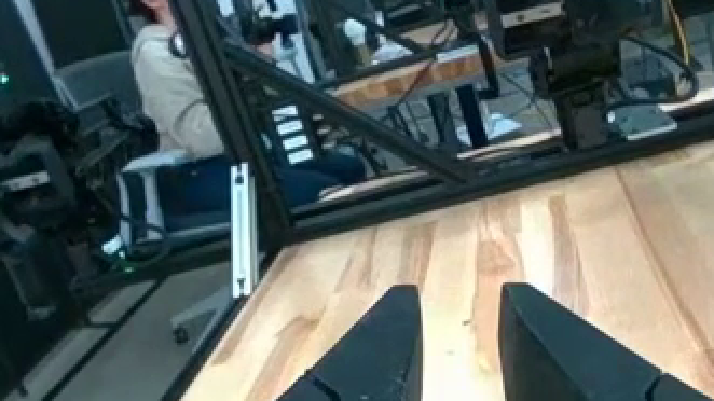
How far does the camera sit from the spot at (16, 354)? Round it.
113 inches.

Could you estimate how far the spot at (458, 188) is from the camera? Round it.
30 inches.

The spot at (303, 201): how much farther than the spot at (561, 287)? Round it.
14 inches.

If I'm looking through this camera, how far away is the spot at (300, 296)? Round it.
26 inches.

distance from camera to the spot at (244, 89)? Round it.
30 inches.

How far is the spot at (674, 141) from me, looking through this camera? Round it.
27 inches.

